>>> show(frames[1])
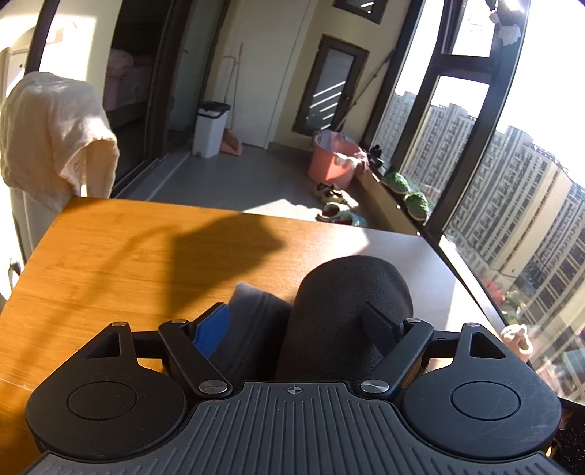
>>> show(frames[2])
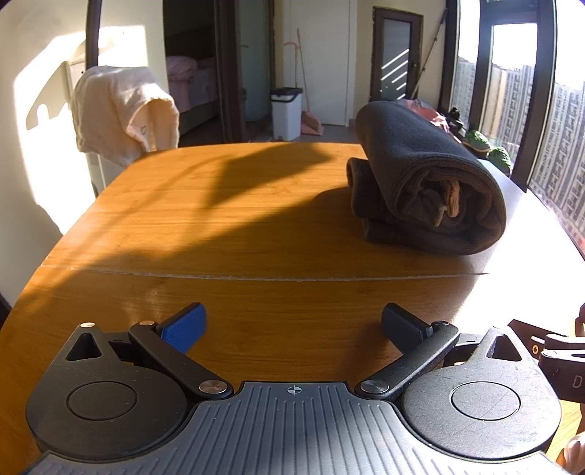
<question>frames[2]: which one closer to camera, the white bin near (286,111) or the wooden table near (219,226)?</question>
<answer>the wooden table</answer>
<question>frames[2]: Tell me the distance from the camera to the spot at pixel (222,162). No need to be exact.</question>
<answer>0.3 meters</answer>
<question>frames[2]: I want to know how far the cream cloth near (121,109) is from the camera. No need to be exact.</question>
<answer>0.3 meters</answer>
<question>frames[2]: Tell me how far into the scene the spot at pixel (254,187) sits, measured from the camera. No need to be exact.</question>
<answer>0.3 meters</answer>
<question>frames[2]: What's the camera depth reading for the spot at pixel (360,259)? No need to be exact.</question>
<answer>0.2 meters</answer>
